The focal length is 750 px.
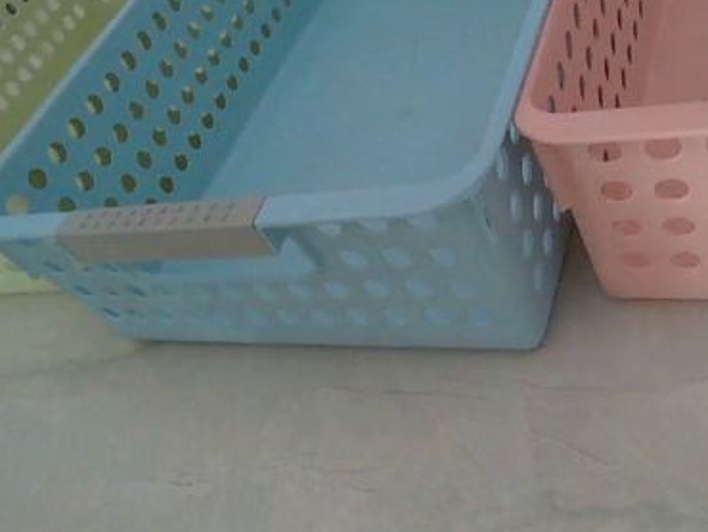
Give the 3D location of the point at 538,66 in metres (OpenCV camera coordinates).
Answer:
(0.049, -0.053, 0.201)

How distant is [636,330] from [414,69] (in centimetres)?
19.9

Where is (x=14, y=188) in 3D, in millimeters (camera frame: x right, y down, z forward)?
(-127, -29, 304)

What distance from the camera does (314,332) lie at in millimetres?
271

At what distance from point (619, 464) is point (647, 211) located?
71 mm

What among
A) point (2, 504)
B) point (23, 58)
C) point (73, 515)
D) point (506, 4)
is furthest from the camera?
point (23, 58)

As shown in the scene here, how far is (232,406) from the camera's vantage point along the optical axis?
0.939 feet

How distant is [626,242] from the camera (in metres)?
0.21

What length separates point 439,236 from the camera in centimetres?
19.9

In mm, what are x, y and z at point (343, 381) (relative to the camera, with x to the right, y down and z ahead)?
(-3, 42, 270)

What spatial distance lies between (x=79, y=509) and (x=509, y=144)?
210mm

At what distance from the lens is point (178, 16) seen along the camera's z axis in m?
0.38

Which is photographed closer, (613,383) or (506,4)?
(613,383)

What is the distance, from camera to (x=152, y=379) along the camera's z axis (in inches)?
12.47

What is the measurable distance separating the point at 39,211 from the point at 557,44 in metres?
0.21

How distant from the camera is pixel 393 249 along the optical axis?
8.33 inches

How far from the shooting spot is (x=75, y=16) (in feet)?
1.92

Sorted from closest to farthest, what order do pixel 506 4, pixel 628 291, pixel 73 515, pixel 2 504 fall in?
pixel 628 291 < pixel 73 515 < pixel 2 504 < pixel 506 4

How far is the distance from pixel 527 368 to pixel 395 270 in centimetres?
5.7

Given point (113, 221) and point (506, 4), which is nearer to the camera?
point (113, 221)

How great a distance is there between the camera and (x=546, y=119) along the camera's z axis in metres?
0.18

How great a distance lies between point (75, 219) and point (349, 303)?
8.8 cm

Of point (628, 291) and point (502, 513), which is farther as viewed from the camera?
point (628, 291)
